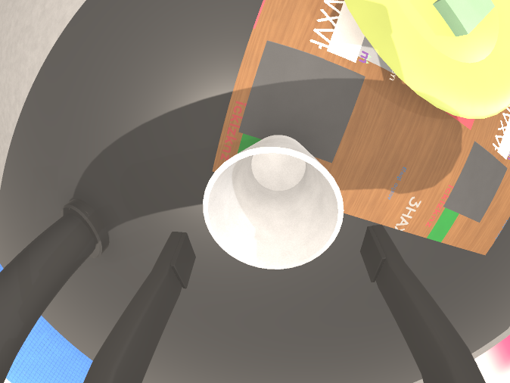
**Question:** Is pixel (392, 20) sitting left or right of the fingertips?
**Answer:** Right.

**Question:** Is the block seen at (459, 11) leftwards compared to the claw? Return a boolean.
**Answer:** False

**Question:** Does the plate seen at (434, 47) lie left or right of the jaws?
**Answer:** Right.

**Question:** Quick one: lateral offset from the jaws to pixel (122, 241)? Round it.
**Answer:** 8 inches left.

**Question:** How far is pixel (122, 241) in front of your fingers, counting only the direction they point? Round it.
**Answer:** 4 inches.

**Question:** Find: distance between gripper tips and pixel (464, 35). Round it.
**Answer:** 10 inches.

